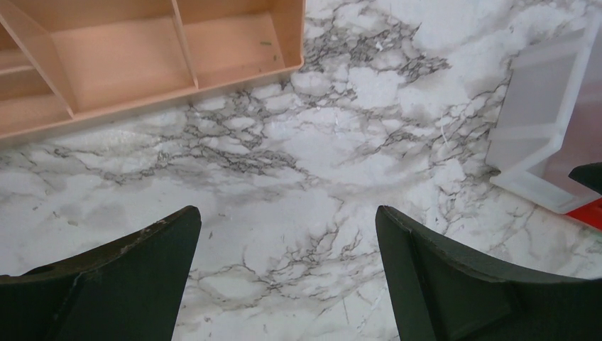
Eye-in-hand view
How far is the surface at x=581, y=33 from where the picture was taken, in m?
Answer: 0.296 meters
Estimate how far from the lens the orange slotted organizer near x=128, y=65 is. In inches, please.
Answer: 9.0 inches
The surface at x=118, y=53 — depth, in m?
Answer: 0.226 meters
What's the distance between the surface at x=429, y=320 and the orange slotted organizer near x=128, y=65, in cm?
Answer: 25.1 centimeters
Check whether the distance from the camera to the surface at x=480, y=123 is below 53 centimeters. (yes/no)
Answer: Yes
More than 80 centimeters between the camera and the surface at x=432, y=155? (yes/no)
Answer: No
